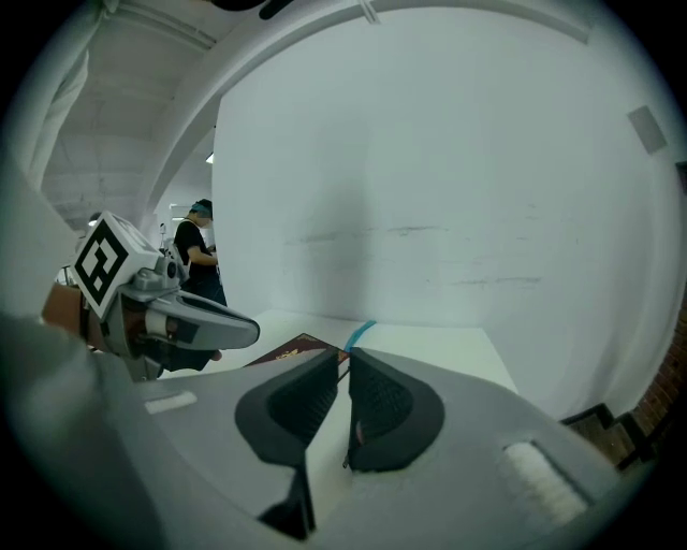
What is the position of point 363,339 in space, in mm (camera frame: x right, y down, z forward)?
(50, 181, 413)

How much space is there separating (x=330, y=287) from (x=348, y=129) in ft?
1.648

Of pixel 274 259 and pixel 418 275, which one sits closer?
pixel 418 275

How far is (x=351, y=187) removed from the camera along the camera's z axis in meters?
0.435

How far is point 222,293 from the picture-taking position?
1.207 m

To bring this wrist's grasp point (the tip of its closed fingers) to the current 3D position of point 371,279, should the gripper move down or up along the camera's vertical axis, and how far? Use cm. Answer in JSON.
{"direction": "up", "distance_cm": 3.1}

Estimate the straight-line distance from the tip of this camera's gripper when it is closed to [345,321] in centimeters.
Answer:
42.2

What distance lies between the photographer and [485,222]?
0.322 meters

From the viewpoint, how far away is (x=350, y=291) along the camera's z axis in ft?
1.655

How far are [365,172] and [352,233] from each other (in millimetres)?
179

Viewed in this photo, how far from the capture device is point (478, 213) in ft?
1.065

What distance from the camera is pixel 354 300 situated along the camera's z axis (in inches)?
19.86

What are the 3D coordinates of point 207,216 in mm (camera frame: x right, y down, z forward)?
(-1221, -499, 1148)

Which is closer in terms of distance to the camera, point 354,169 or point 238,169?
point 354,169

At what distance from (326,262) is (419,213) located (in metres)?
0.307

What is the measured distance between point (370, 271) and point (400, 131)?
40.7 cm

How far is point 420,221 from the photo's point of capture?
1.269ft

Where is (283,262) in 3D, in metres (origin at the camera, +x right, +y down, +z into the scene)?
(-0.229, -0.037, 0.585)

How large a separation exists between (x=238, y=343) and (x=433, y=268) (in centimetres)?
43.6

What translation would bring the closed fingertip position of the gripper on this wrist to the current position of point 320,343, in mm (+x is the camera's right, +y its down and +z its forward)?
(-47, 105, 235)

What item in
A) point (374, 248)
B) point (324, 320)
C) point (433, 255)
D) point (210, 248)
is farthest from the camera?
point (210, 248)

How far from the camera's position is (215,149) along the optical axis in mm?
647

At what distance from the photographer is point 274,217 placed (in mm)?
563

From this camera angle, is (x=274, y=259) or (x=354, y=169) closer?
(x=354, y=169)

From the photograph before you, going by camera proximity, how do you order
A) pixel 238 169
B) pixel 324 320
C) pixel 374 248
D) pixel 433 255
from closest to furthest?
pixel 433 255 < pixel 374 248 < pixel 324 320 < pixel 238 169

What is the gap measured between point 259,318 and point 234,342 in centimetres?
50.3

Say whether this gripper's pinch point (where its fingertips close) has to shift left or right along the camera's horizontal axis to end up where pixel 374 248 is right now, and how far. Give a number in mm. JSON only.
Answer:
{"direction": "right", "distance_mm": 89}
